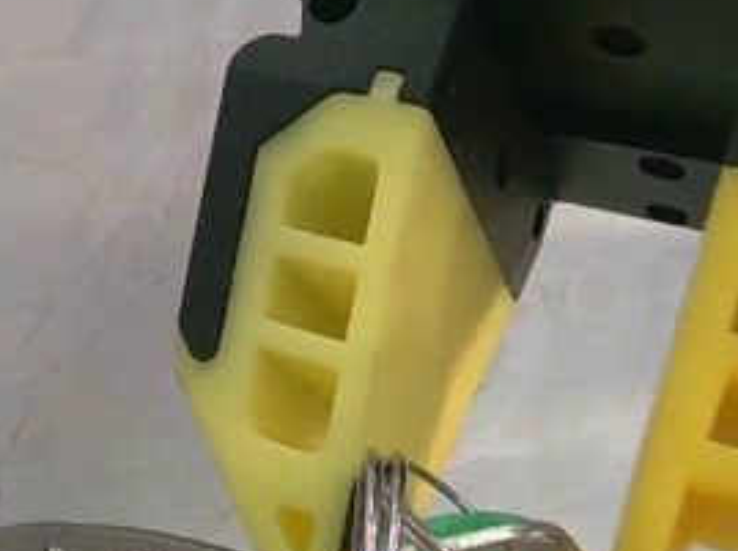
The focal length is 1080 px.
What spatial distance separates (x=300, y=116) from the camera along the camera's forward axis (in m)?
0.121

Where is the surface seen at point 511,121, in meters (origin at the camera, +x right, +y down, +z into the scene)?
(0.019, -0.021, 0.143)

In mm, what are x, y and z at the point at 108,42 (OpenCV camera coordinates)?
(-125, -112, 511)

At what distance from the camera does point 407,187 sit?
115mm

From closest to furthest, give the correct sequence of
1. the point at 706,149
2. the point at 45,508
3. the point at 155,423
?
the point at 706,149 → the point at 45,508 → the point at 155,423

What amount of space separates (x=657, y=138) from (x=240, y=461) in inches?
2.80

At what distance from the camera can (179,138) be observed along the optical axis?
45.1 centimetres

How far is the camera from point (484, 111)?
0.434ft

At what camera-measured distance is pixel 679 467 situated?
101 mm

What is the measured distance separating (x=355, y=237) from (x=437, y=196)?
0.011 meters

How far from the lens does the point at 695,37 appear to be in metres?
0.121

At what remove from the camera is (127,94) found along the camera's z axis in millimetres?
474

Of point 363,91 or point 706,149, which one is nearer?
point 363,91

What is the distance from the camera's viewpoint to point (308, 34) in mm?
123

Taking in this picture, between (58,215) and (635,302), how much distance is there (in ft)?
0.707

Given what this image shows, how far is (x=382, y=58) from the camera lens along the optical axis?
0.119 metres

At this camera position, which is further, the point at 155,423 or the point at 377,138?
the point at 155,423

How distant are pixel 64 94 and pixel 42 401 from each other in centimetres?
18.4

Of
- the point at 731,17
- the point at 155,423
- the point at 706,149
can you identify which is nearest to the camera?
the point at 731,17

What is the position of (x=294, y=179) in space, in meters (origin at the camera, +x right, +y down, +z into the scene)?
(-0.008, -0.011, 0.121)

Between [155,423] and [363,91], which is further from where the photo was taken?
[155,423]

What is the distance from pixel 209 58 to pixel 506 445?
0.843 ft
